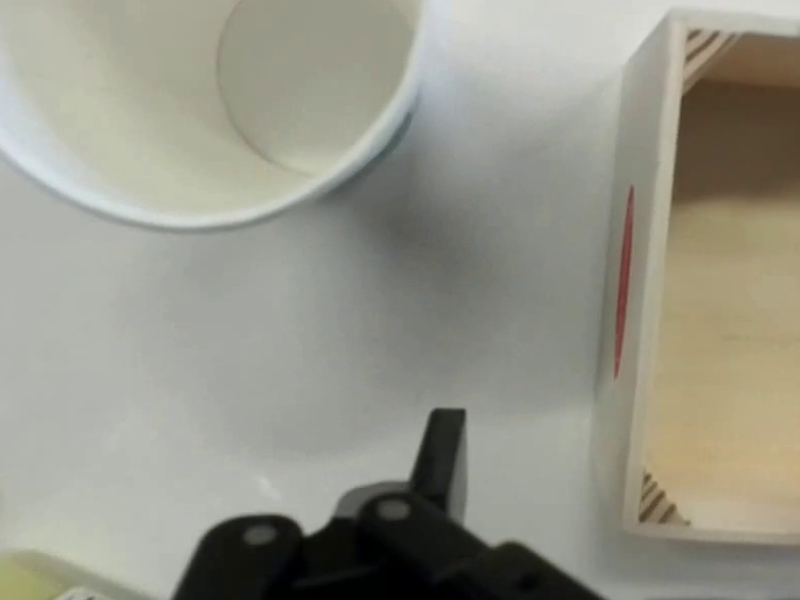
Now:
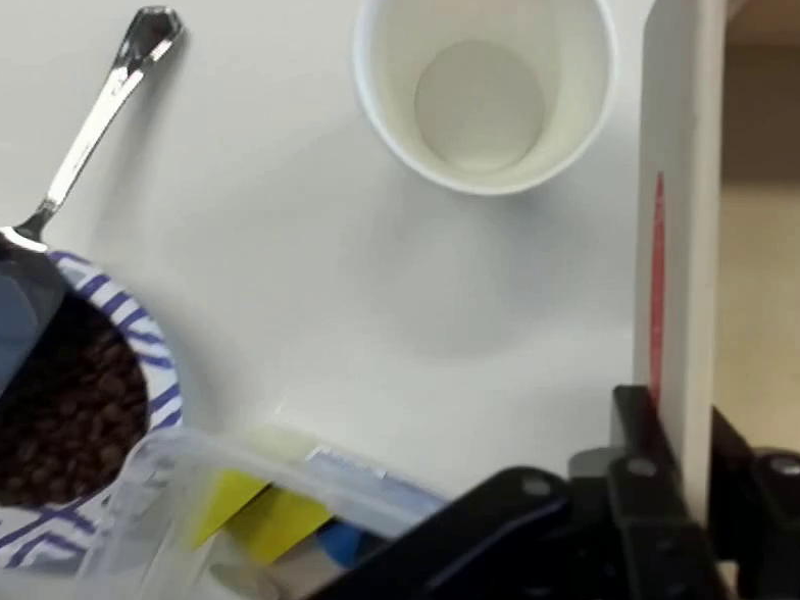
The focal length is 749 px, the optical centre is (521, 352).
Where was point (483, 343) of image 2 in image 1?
[333, 435]
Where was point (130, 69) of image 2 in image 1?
out of view
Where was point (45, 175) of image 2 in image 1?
out of view
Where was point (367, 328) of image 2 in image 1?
[156, 408]
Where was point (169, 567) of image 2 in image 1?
out of view
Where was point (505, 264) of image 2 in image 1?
[366, 318]
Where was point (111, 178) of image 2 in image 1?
out of view
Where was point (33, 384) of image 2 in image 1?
out of view
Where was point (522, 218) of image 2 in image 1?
[393, 249]
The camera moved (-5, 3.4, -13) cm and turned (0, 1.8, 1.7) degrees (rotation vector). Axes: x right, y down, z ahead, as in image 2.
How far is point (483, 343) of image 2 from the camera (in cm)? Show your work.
Same point in image 1: (333, 435)
Lens distortion: small
Corrected for the turn = (333, 435) rotated by (0, -1.8, -1.7) degrees = (310, 442)
Parallax in x = 310 - 483 = -173 px
Pixels from centre = 310 - 521 = -211 px
Depth = (focal length * move right - pixels from centre * move ahead) / parallax = (749 * (-5) - (-211) * (-13)) / (-173) = (-3745 - 2743) / (-173) = -6488 / (-173) = 37.5 cm
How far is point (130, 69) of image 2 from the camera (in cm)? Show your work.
Same point in image 1: out of view, so can't triangulate
Estimated depth: about 33.1 cm
